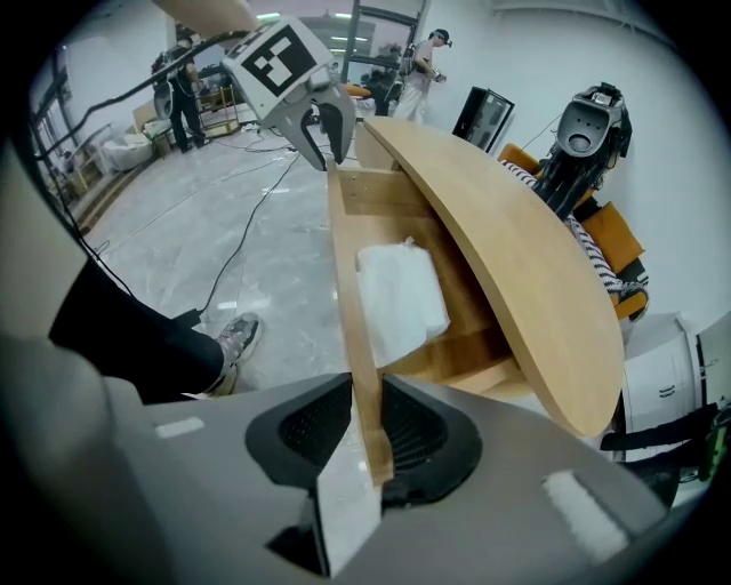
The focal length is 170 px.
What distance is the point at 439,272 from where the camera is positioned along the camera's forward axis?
0.225 metres

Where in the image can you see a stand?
(587, 133)

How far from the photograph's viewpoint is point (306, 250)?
0.673 meters

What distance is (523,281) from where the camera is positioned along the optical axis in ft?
0.439

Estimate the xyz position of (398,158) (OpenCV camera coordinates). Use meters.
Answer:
(0.051, -0.224, 0.252)

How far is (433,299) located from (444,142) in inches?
20.99

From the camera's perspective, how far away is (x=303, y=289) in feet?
1.926

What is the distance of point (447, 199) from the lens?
18.2 cm

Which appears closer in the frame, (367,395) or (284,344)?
(367,395)

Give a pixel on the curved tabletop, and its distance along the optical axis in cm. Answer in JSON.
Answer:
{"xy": [513, 262], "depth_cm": 14.5}

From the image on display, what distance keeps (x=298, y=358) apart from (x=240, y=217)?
2.509 ft

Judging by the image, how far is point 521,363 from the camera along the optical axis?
0.338 feet

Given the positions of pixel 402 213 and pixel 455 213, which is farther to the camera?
pixel 402 213

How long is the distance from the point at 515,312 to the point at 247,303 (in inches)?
26.87

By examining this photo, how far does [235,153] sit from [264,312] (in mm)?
1774

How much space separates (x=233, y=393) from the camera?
38.8cm

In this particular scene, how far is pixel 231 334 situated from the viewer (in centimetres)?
40.6

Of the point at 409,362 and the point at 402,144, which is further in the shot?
the point at 402,144

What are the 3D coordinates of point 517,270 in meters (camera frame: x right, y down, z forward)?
(0.150, -0.019, 0.140)
